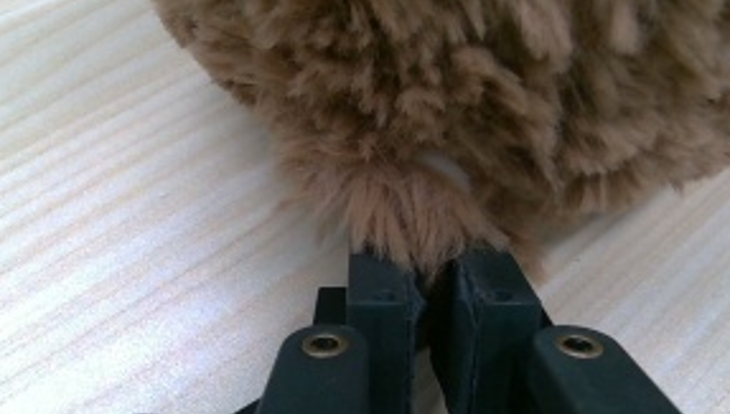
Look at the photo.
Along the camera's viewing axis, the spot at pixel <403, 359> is 7.4 cm out.
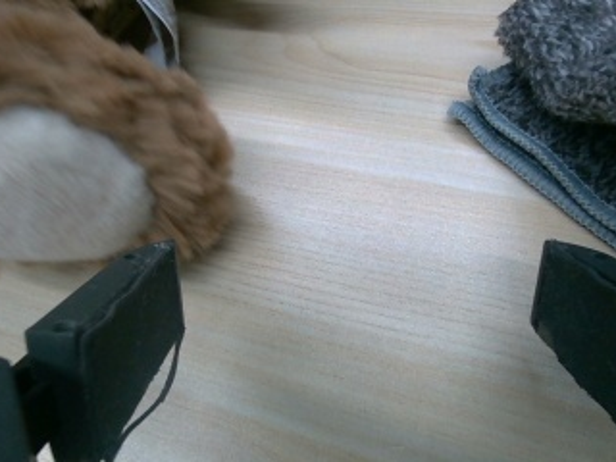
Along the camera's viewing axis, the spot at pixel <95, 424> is 6.1 cm out.
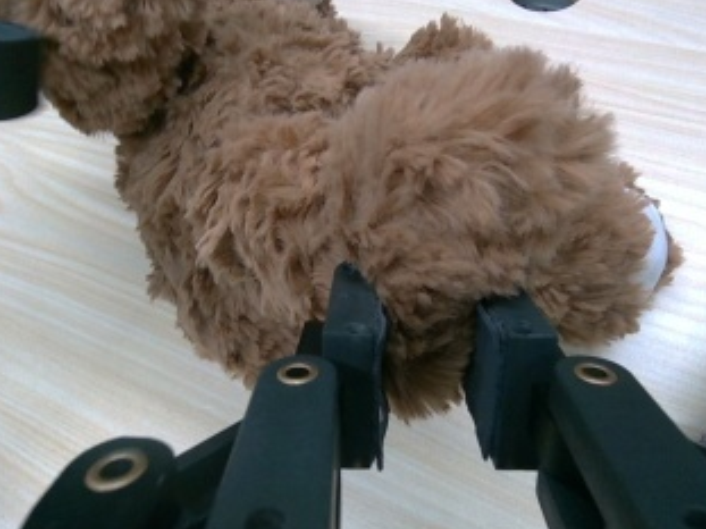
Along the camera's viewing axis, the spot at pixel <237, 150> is 11.7 cm out.
